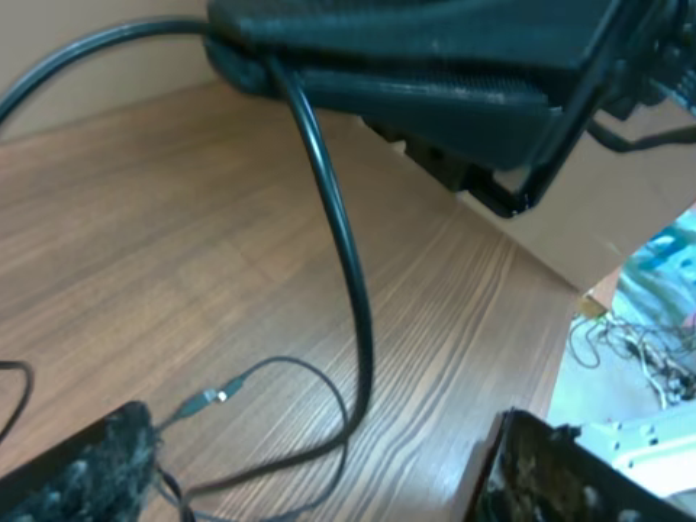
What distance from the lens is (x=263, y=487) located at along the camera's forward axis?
1.511 ft

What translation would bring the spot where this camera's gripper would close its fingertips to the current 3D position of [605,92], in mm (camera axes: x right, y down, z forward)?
(83, -86, 52)

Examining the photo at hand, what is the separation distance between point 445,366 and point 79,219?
51.9 centimetres

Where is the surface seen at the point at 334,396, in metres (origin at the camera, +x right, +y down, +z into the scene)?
(-0.017, 0.162, 0.560)

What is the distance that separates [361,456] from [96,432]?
49.4cm

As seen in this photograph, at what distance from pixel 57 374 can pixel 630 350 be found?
2.584m

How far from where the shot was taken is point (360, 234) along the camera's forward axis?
76.8 cm

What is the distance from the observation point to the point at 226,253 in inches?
24.84

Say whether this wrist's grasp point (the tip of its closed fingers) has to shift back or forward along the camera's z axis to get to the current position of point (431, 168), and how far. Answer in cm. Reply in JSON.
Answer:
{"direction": "forward", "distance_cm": 7.6}

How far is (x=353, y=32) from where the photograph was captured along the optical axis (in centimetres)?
8.8

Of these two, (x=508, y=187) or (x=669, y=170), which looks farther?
(x=669, y=170)

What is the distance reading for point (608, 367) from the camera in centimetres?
220.2

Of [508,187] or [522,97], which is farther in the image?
[508,187]

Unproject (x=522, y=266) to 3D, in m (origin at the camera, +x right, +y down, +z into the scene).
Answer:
(0.332, 0.010, 0.903)

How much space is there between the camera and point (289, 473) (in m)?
0.480

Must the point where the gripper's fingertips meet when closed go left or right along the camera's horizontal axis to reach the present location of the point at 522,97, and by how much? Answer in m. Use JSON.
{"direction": "right", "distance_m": 0.044}

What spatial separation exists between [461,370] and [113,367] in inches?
17.71

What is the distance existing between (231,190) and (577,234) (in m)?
0.631

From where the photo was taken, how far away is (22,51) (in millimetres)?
537

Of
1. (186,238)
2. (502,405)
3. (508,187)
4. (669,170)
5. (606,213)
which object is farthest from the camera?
(606,213)

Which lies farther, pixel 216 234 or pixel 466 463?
pixel 216 234

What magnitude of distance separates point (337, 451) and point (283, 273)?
24.7 centimetres

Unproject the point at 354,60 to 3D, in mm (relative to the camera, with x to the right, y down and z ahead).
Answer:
(1, -39, 92)

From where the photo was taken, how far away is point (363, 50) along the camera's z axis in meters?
0.090

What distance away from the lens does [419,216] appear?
869 millimetres

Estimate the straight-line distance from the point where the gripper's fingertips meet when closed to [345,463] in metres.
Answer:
0.457

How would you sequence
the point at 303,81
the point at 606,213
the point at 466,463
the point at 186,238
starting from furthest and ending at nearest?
the point at 606,213 > the point at 186,238 > the point at 466,463 > the point at 303,81
